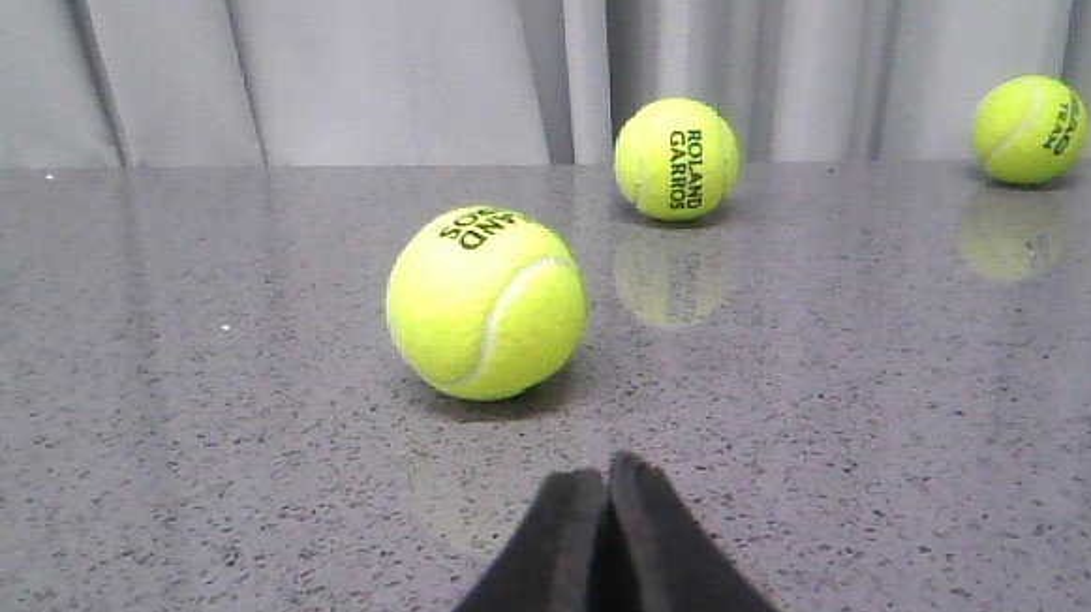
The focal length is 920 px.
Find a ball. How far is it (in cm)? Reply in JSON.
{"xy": [485, 305], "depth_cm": 29.6}
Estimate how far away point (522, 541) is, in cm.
9.8
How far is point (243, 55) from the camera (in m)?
0.628
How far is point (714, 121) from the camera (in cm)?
49.9
